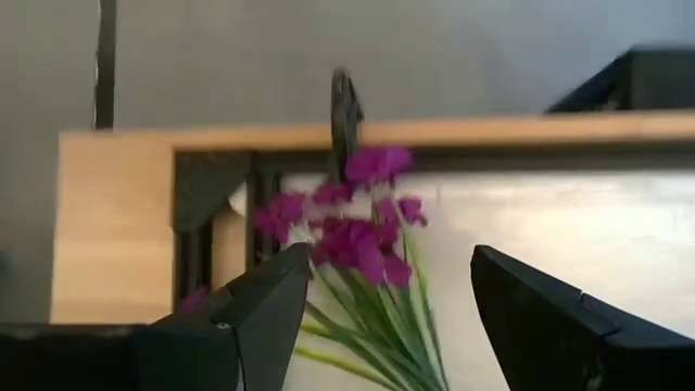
Question: From the camera, how far is the point at (267, 320) in mm? Just the number.
Answer: 78

Question: From the camera, how far is the point at (588, 176) in mm? Just the number.
Answer: 244

Question: From the camera, how far is the point at (447, 279) in mm? Just the number.
Answer: 250

Question: From the camera, how far is the point at (303, 27) in mm? Just the number.
Answer: 824

Question: From the camera, how far is the point at (345, 278) in mm? Just the number.
Answer: 253

Question: From the camera, how far is the point at (341, 123) in mm? Just the number.
Answer: 246

Question: What's the depth of the point at (369, 156) in this frame in mm? Just the number.
Answer: 245

Question: How much is the distance from the point at (447, 279) to the point at (267, 320) in mm? Just the number.
Answer: 195

